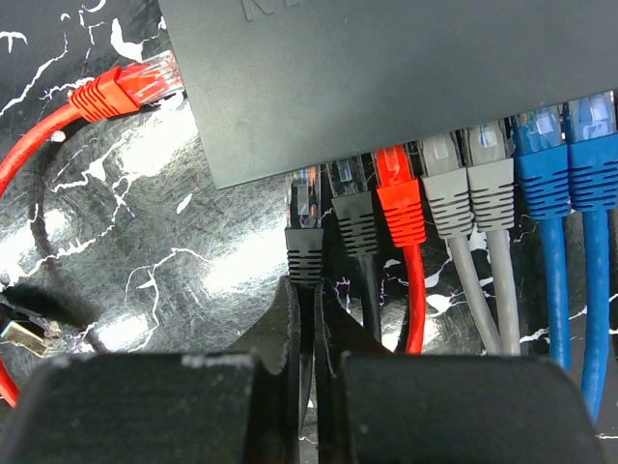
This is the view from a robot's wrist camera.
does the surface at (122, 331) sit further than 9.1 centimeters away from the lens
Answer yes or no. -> Yes.
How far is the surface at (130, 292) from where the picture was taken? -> Estimated at 17 centimeters.
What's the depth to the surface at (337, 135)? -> Estimated at 11 centimeters.
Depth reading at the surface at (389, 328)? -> About 15 centimeters from the camera.
